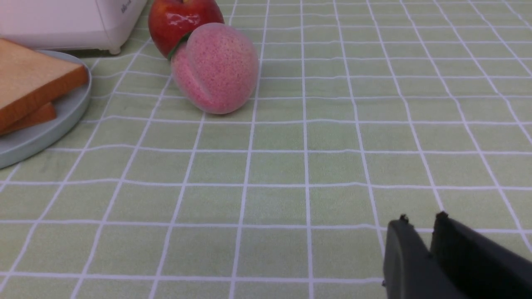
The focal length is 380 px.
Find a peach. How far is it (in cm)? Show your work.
Pixel: (215, 59)
Edge pixels: (190, 100), (245, 35)
Size in the image = √((245 − 190)² + (100 − 35)²) = 85 px
Real size ≈ 7.6 cm
Depth = focal length × real size ÷ size in the image = 380 × 7.6 ÷ 85 = 34.0 cm
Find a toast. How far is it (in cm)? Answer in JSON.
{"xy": [39, 77], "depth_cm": 35.3}
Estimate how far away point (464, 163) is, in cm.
30.5
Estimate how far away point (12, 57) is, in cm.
37.4
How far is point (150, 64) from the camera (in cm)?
43.2
